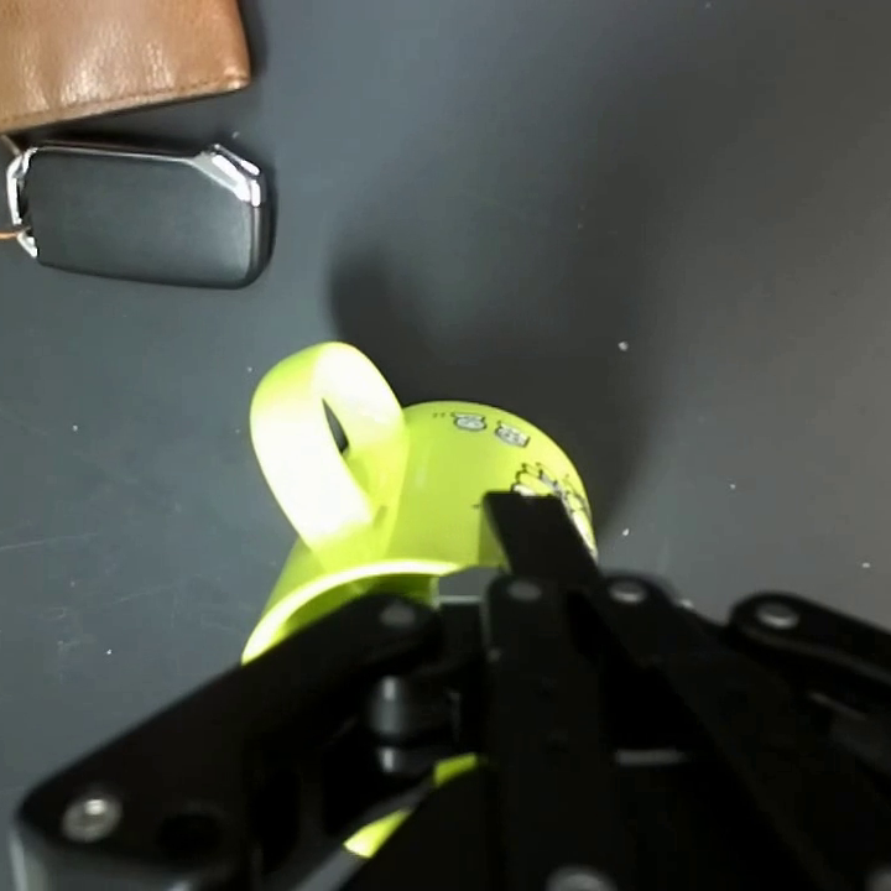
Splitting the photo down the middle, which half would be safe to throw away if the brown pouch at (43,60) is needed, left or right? right
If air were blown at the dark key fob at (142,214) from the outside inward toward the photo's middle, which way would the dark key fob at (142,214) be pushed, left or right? right
